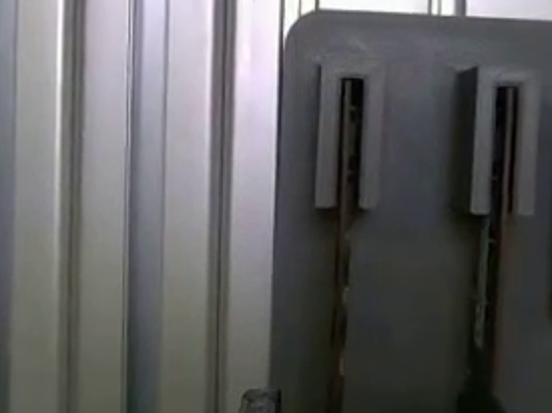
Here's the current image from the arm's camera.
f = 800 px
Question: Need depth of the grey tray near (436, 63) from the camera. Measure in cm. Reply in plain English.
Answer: The grey tray near (436, 63) lies at roughly 20.0 cm from the camera.

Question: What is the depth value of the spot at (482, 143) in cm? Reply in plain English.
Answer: The camera is separated from the spot at (482, 143) by 18.5 cm.

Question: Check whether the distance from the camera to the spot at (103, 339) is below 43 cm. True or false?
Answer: true

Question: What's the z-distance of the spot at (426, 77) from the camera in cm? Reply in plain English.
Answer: The spot at (426, 77) sits 20.1 cm from the camera.

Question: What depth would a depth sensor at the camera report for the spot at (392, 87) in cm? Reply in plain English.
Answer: The spot at (392, 87) has a depth from the camera of 20.1 cm.

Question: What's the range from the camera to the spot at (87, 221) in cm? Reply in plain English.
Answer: From the viewpoint of this photo, the spot at (87, 221) is 21.2 cm away.

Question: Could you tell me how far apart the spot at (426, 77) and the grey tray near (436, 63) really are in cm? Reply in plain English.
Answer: The Euclidean distance from the spot at (426, 77) to the grey tray near (436, 63) measures 0.4 cm.

